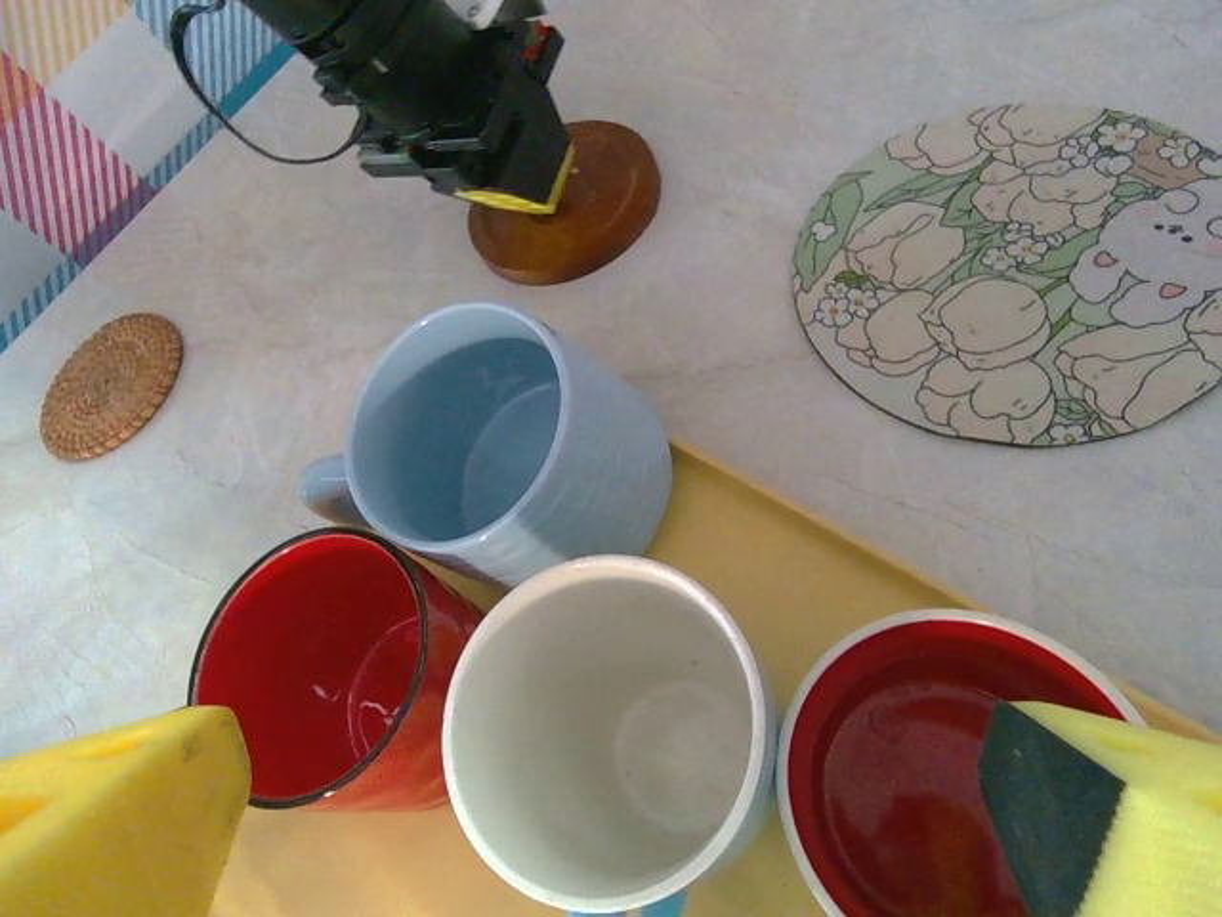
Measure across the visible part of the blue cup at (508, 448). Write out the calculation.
Actual size ≈ 12.2 cm
Opposite edges: (364, 391), (664, 510)
Size in pixels = √((664 − 364)² + (510 − 391)²) = 323 px
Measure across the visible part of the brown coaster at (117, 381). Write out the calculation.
Actual size ≈ 10.8 cm
Opposite edges: (48, 449), (172, 325)
Size in pixels = √((172 − 48)² + (449 − 325)²) = 175 px
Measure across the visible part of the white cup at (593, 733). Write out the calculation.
Actual size ≈ 8.3 cm
Opposite edges: (443, 726), (773, 743)
Size in pixels = √((773 − 443)² + (743 − 726)²) = 330 px
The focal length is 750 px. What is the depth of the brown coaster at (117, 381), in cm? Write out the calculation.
Depth = focal length × actual size / size in pixels = 750 × 10.8 / 175 = 46.3 cm
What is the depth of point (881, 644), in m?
0.197
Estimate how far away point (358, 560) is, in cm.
26.6
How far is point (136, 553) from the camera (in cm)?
40.7
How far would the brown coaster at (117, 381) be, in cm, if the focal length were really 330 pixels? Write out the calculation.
Depth = focal length × actual size / size in pixels = 330 × 10.8 / 175 = 20.4 cm
